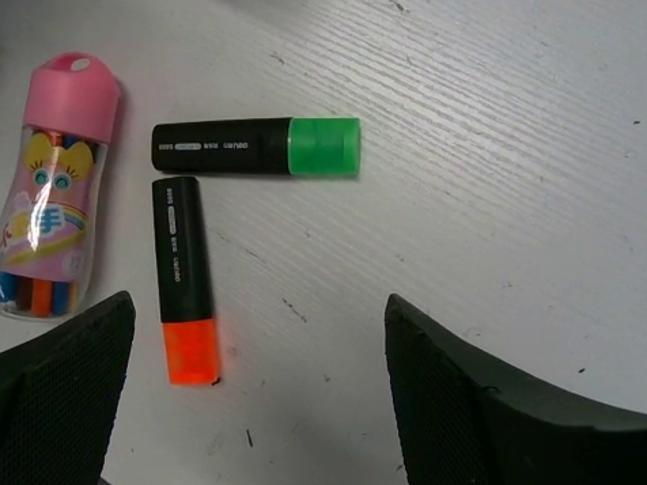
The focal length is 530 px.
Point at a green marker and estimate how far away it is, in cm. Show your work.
Location: (272, 146)
Endpoints: (152, 147), (359, 147)
Size in the image = 359 - 152 = 207 px
Actual size ≈ 10.4 cm
Distance from the camera = focal length × actual size / size in the image = 530 × 10.4 / 207 = 26.6 cm
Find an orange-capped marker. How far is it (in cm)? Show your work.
Location: (178, 220)
Endpoints: (172, 179), (195, 384)
Size in the image = √((195 - 172)² + (384 - 179)²) = 206 px
Actual size ≈ 10.4 cm
Distance from the camera = focal length × actual size / size in the image = 530 × 10.4 / 206 = 26.8 cm
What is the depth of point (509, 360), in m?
0.245
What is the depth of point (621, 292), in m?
0.232
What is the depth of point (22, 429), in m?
0.086
